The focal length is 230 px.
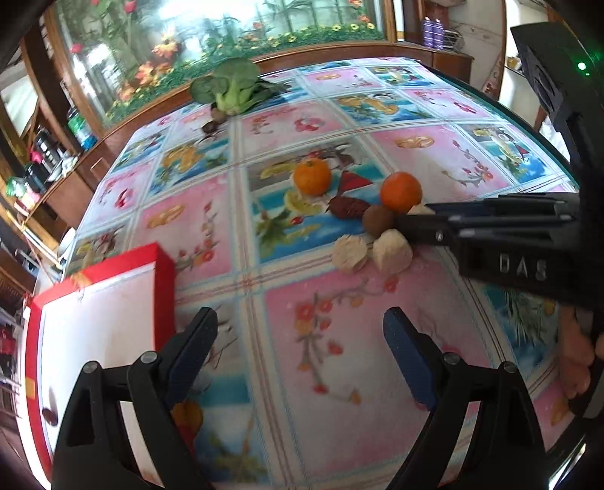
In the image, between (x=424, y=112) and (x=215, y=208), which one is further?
(x=424, y=112)

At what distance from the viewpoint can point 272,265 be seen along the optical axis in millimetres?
159

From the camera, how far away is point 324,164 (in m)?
0.175

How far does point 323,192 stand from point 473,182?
0.149 meters

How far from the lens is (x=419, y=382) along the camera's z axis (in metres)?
0.064

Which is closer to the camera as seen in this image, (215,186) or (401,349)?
(401,349)

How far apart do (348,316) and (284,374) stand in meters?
0.050

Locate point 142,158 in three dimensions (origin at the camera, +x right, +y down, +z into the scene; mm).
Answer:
(-282, -162, 325)

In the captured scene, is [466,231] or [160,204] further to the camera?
[160,204]

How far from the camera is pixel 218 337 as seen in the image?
5.31 inches

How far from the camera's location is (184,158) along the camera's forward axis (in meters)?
0.279

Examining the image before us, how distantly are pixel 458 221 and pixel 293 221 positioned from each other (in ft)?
0.386

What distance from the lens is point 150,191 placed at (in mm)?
252

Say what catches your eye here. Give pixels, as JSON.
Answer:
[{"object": "red box", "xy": [98, 301]}]

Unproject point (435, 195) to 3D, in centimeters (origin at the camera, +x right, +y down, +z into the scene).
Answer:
(11.5, -4.4, 16.8)

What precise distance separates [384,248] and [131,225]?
0.876ft

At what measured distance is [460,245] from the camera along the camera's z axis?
8.1cm

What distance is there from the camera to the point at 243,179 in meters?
0.219
